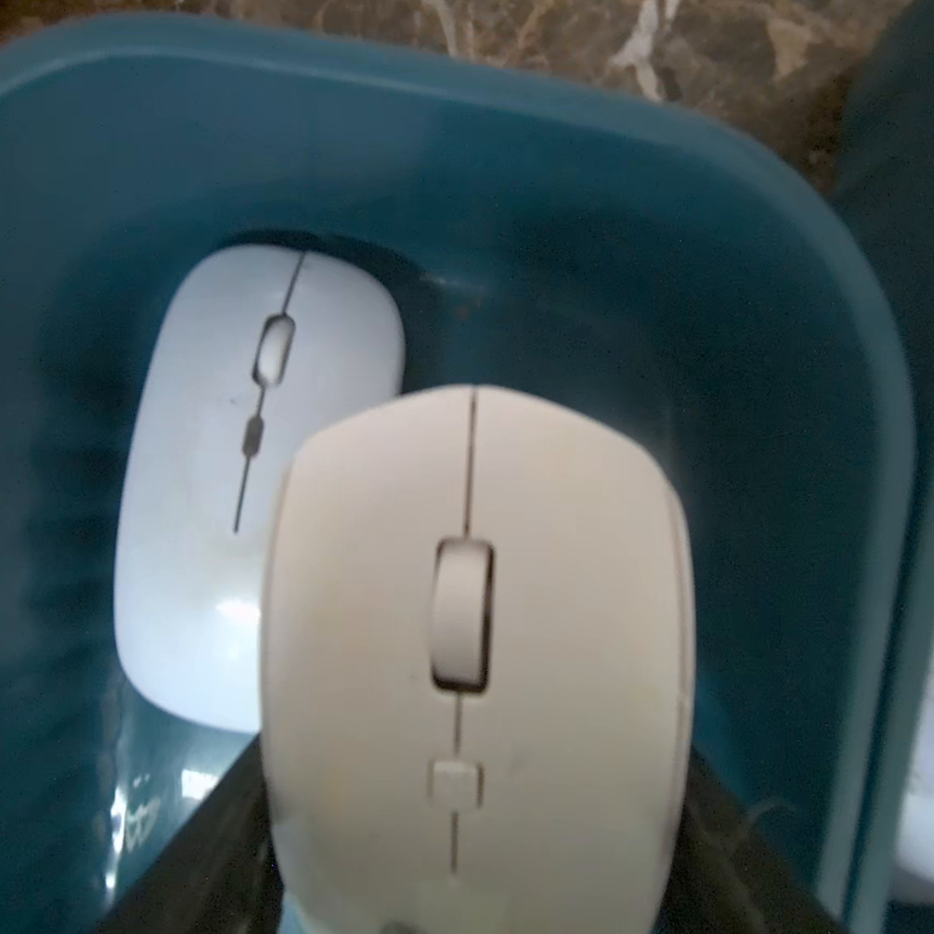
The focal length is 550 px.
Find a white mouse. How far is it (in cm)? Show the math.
Location: (480, 624)
Endpoints: (264, 660), (693, 660)
Apparent size = 693 - 264 = 429 px
Real size ≈ 5.4 cm
Distance from the camera = focal length * real size / apparent size = 550 * 5.4 / 429 = 6.9 cm
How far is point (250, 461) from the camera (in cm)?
11.8
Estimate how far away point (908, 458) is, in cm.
8.4
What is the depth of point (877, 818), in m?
0.087
